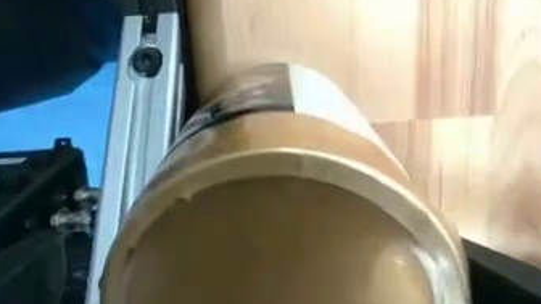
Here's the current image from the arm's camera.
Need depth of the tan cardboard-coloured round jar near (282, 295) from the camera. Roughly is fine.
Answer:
Approximately 8 centimetres.
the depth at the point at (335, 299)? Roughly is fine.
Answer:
Around 8 centimetres.
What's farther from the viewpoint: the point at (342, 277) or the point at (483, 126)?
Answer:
Looks like the point at (483, 126).
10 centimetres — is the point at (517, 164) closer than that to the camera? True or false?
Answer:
false
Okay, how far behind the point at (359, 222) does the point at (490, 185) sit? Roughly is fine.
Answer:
Just about 12 centimetres.
